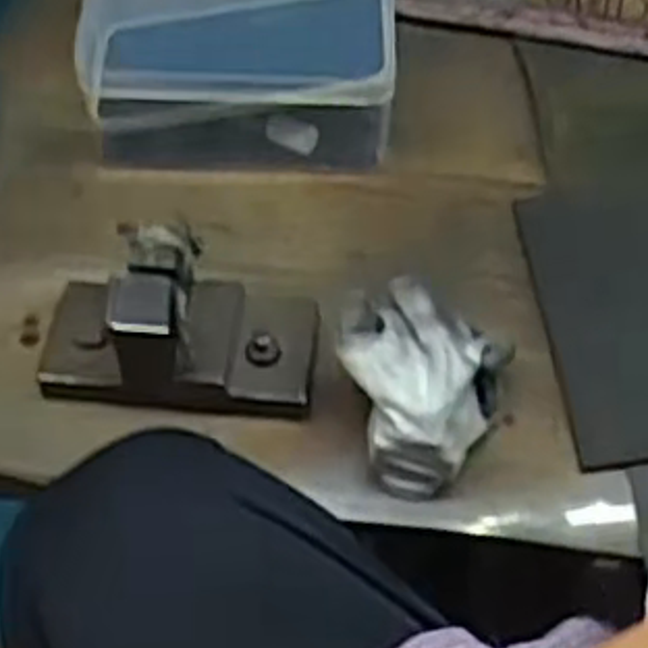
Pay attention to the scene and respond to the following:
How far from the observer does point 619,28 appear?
0.785m

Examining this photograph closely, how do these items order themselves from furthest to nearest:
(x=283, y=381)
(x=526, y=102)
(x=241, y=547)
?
(x=526, y=102), (x=283, y=381), (x=241, y=547)

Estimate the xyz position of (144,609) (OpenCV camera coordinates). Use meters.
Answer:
(-0.069, 0.111, 0.501)

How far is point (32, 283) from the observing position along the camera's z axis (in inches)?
26.52

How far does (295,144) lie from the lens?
732mm

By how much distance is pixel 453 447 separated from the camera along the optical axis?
57.5 centimetres

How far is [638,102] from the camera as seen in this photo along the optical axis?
2.547ft

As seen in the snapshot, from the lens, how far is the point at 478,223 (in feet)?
2.340

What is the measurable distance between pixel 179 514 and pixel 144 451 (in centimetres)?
4.8

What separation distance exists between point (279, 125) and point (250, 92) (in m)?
0.036

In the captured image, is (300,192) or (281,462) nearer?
(281,462)

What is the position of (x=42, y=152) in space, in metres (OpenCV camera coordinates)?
(-0.165, -0.102, 0.740)

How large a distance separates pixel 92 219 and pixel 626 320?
0.317 metres

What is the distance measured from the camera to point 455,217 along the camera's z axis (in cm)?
71.5

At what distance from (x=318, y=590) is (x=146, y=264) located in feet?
0.592

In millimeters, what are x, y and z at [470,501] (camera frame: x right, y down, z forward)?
(73, 88, 613)

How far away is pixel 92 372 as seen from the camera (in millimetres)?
620

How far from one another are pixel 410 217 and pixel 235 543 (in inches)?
10.58

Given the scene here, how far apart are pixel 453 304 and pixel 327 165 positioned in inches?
5.09

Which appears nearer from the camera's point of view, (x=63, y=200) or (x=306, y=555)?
(x=306, y=555)

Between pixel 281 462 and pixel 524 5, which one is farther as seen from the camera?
pixel 524 5

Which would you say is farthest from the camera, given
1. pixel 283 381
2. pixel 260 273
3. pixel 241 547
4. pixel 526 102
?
pixel 526 102

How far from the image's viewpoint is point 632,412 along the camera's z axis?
2.327 ft
